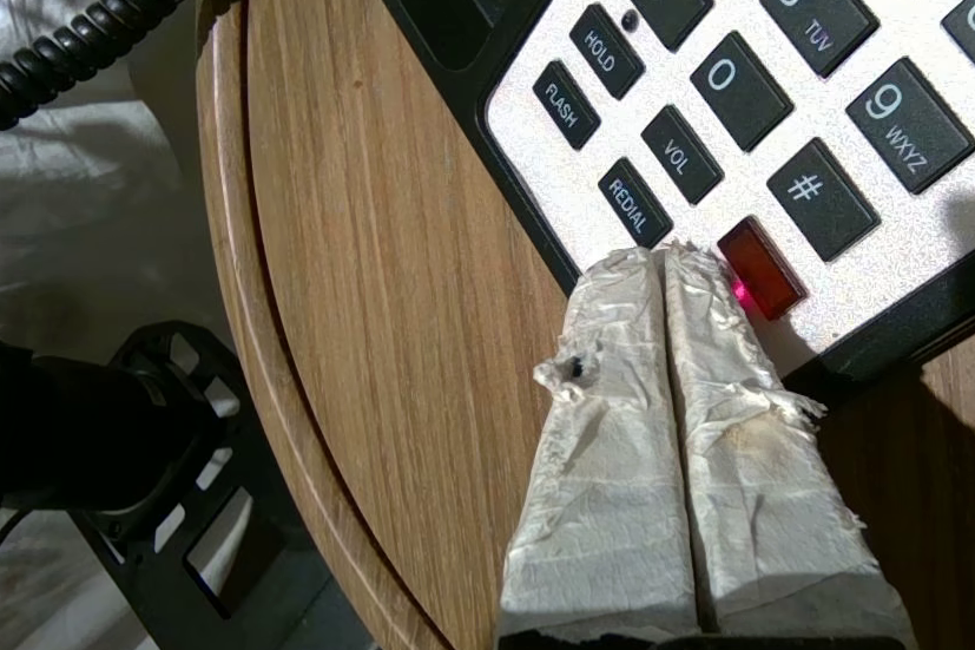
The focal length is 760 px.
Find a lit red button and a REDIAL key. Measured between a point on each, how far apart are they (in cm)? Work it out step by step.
Lit red button: at (761, 267), depth ~ 11.5 cm
REDIAL key: at (634, 201), depth ~ 12.8 cm
Offset across the image ~ 2.2 cm
Depth offset = 12.8 - 11.5 = 1.3 cm
Total distance = sqrt(offset across the image**2 + depth offset**2) = sqrt(2.2**2 + 1.3**2) = 2.6 cm
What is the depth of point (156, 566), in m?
0.463
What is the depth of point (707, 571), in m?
0.076
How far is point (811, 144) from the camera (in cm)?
10.5
